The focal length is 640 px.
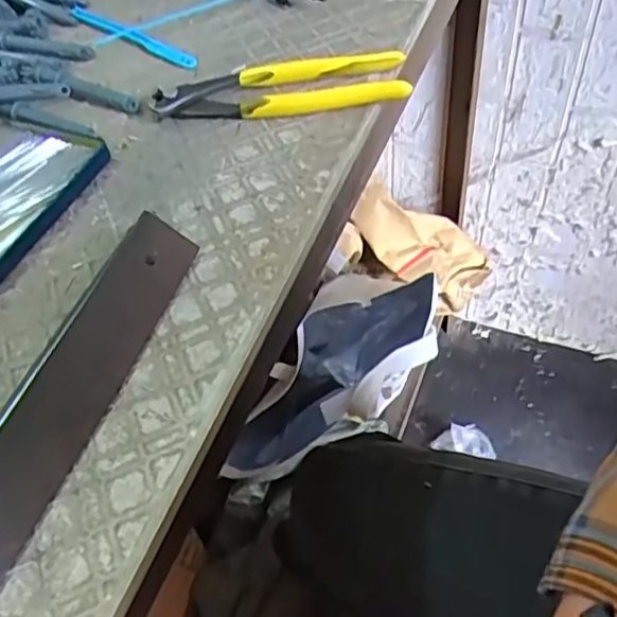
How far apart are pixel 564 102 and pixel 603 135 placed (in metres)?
0.067

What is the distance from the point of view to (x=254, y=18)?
1.595ft

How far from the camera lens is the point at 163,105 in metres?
0.419

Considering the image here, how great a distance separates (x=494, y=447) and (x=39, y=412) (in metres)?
0.902

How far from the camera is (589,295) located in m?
1.042

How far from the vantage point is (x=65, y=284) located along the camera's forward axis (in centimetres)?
34.9

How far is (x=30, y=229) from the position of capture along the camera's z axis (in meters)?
0.377

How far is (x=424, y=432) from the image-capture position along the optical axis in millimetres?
1095

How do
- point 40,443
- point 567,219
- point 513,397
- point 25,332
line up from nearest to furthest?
point 40,443
point 25,332
point 567,219
point 513,397

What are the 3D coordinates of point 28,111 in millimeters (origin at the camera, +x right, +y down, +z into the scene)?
(-187, -131, 429)

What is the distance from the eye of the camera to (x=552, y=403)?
109.9 centimetres

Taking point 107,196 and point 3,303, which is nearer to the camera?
point 3,303

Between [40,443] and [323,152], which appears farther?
[323,152]

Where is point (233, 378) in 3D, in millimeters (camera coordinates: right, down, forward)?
(-35, 33, 303)

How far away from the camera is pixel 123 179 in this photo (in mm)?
393

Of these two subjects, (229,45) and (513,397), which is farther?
(513,397)

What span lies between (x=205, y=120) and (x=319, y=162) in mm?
89

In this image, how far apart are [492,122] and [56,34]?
0.582 meters

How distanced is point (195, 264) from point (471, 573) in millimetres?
280

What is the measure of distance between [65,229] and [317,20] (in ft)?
0.813

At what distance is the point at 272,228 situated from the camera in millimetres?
356

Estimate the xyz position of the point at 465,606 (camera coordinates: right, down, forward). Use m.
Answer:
(0.107, 0.202, 0.436)

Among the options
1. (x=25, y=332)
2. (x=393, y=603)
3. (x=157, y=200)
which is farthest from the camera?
(x=393, y=603)
